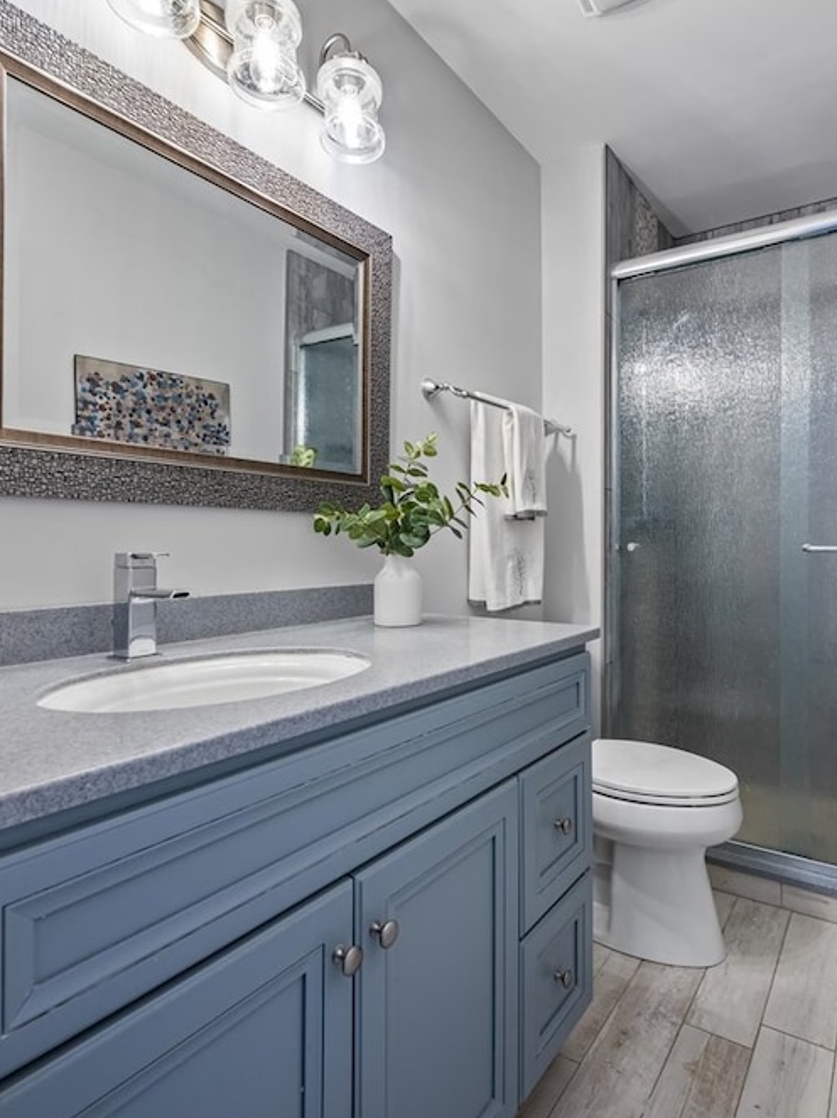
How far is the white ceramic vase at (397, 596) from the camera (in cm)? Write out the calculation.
Opposite edges: (397, 555), (397, 628)
True span ≈ 15.2 cm
Span in the image = 628 - 555 = 73 px
Focal length ≈ 670 px
Depth = focal length · true span / span in the image = 670 · 15.2 / 73 = 139.5 cm
